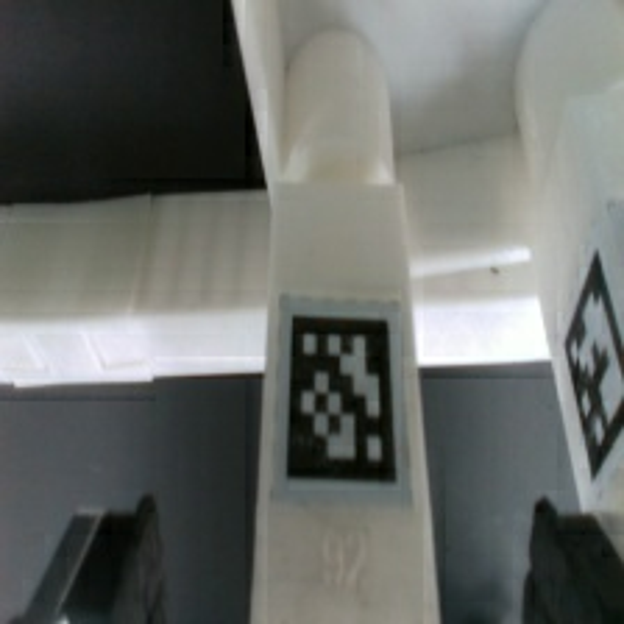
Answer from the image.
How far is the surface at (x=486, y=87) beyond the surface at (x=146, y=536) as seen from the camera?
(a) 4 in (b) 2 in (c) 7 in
(b)

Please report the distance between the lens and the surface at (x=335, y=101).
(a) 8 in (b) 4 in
(b)

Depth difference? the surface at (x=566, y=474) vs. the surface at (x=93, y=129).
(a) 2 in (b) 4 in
(b)

